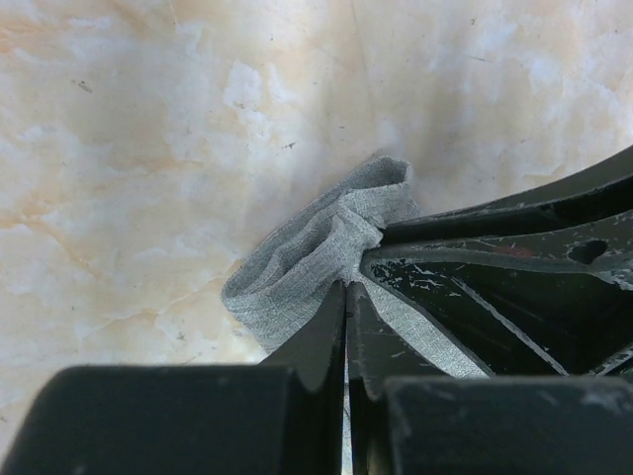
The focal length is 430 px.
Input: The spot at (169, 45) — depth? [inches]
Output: 6.2 in
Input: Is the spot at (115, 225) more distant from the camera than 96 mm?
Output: Yes
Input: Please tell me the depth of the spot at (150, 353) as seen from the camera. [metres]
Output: 0.176 m
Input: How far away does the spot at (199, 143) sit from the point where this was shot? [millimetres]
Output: 166 mm
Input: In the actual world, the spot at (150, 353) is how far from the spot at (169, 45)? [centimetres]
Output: 11.8 cm
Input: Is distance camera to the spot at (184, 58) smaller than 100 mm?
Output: No
